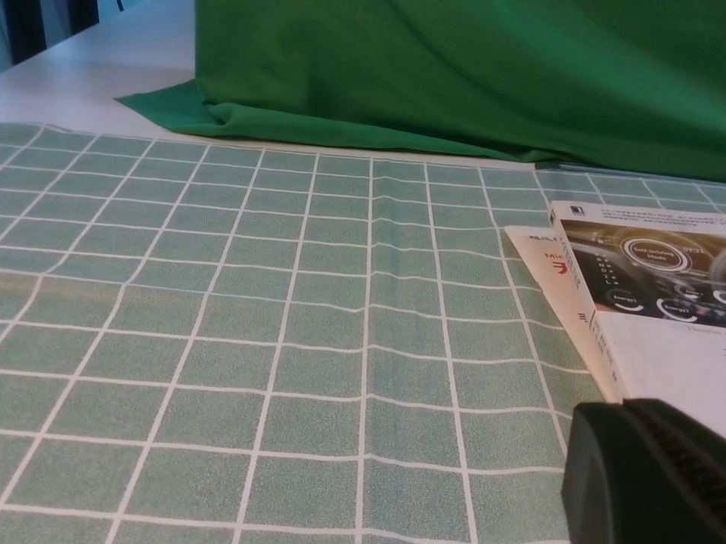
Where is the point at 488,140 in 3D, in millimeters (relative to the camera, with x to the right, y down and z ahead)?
(118, -124, 645)

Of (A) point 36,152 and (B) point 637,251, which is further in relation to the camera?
(A) point 36,152

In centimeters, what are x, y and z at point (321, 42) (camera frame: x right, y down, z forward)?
(-3.7, -20.4, 61.1)

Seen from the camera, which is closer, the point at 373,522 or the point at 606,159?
the point at 373,522

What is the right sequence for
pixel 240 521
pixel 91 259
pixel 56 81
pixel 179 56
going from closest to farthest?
pixel 240 521
pixel 91 259
pixel 56 81
pixel 179 56

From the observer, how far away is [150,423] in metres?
0.33

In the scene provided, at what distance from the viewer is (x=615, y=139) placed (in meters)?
0.63

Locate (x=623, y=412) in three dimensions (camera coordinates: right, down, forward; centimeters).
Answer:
(4.1, 2.2, 10.9)

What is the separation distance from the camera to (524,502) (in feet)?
0.99

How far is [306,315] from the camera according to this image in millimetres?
414

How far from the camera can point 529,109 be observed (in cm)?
62.2

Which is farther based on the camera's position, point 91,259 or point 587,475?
point 91,259

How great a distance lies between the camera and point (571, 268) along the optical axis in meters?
0.44

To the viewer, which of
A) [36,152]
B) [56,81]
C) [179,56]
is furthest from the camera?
[179,56]

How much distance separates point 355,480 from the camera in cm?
30.7

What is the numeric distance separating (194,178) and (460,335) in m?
0.28

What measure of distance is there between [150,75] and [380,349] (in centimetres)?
53.1

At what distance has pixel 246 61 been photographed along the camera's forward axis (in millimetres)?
629

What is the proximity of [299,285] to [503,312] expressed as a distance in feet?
0.43

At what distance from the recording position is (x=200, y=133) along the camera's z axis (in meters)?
0.64

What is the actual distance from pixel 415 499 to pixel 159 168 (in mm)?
382

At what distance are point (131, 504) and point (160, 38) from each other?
76.2 centimetres

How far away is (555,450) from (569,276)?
6.10 inches
